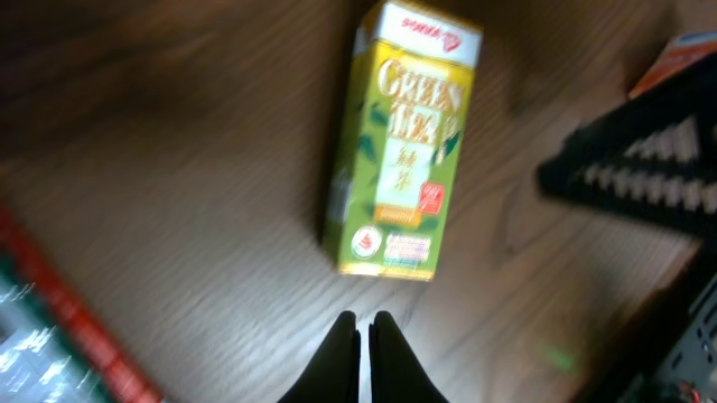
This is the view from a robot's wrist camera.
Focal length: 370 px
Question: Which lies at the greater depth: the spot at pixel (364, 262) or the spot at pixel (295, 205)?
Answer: spot at pixel (295, 205)

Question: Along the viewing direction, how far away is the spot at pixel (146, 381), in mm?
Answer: 184

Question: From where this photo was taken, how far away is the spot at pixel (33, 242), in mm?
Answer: 161

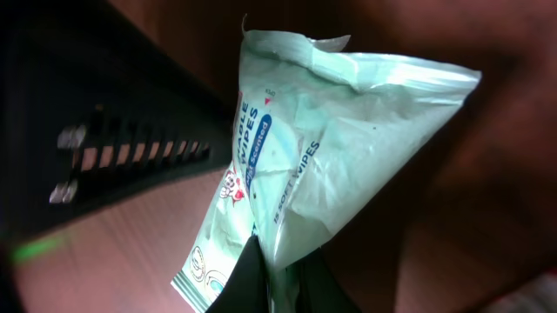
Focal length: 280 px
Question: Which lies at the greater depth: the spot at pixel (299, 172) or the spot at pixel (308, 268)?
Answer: spot at pixel (299, 172)

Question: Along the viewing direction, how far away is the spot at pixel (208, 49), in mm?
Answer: 137

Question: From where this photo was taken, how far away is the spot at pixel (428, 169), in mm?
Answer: 97

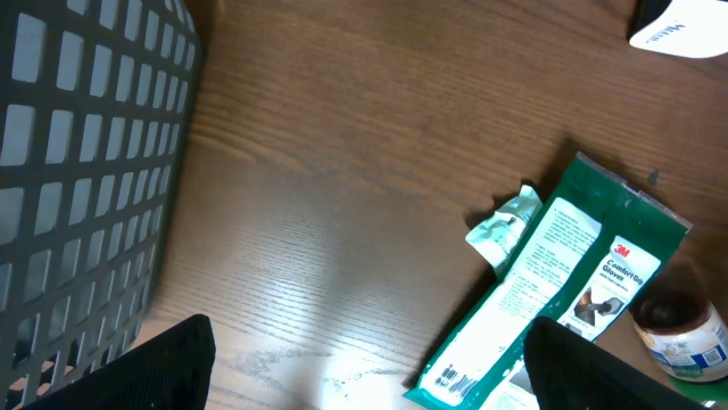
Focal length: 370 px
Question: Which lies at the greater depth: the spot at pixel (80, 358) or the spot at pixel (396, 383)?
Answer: spot at pixel (396, 383)

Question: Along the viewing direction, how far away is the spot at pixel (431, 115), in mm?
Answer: 365

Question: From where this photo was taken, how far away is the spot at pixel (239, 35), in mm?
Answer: 353

